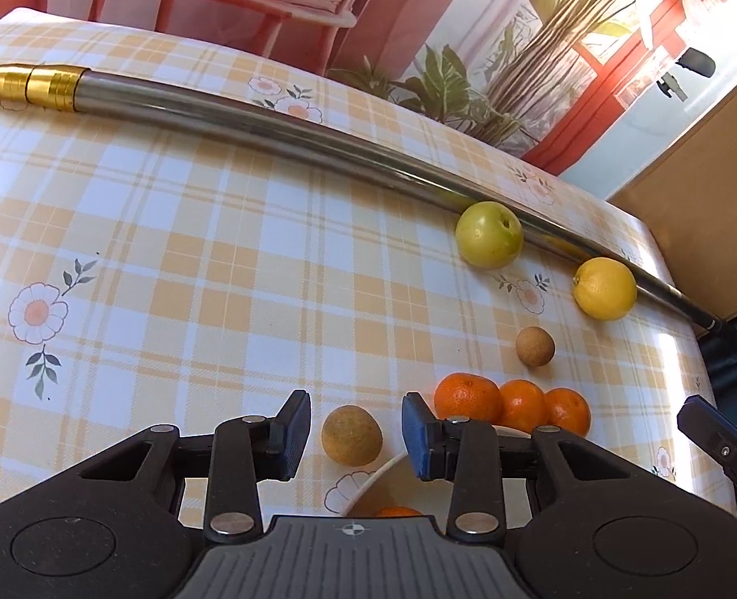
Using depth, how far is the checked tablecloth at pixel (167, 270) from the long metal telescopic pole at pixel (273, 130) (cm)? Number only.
11.2
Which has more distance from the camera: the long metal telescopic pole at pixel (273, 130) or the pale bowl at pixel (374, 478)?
long metal telescopic pole
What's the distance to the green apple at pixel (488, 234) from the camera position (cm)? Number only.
26.6
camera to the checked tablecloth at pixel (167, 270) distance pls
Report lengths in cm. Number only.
18.9
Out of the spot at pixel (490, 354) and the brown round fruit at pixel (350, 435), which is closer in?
brown round fruit at pixel (350, 435)
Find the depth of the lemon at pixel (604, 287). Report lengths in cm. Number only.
30.4
